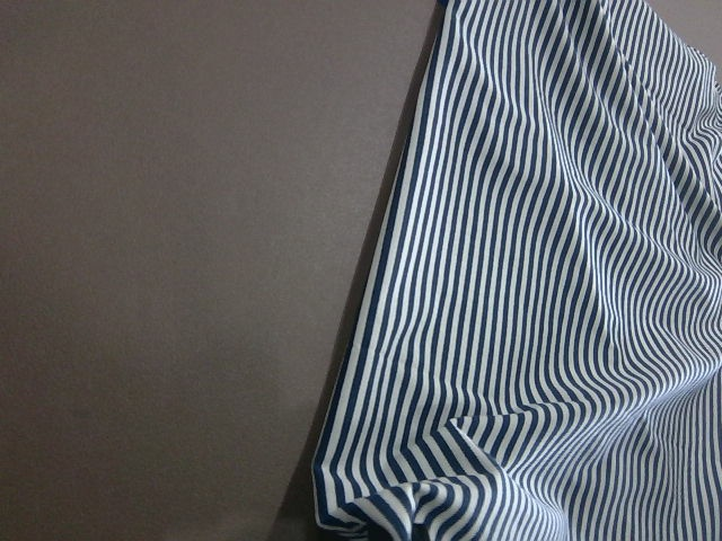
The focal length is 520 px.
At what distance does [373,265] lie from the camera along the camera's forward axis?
21.1cm

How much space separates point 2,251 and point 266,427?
0.308 feet

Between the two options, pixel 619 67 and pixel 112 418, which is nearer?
pixel 112 418

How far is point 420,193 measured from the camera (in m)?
0.231

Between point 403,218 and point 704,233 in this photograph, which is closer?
point 403,218

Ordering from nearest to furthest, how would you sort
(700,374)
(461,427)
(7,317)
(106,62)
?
(7,317)
(106,62)
(461,427)
(700,374)

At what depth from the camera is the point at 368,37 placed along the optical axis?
23.5 cm

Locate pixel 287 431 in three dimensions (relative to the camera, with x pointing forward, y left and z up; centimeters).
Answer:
(17.9, 2.5, -5.4)

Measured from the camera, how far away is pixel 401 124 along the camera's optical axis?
235 mm

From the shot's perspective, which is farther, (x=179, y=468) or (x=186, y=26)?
(x=186, y=26)

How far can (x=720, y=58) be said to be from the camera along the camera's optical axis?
45.9 centimetres

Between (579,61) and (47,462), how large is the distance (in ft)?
1.065

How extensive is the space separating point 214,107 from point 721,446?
34.6 centimetres

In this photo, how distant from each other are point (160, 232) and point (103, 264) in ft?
0.066

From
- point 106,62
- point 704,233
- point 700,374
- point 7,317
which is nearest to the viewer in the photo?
point 7,317

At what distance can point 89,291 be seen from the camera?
0.508 ft

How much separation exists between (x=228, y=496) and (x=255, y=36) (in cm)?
16.7

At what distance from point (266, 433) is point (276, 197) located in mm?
84

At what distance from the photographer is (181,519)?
0.156 meters

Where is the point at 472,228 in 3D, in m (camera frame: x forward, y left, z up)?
(0.244, -0.051, 0.021)

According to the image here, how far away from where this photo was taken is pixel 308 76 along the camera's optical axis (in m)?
0.214

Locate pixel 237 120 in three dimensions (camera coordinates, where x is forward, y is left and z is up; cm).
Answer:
(19.2, 4.5, 5.6)

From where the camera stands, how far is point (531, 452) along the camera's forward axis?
0.221 meters
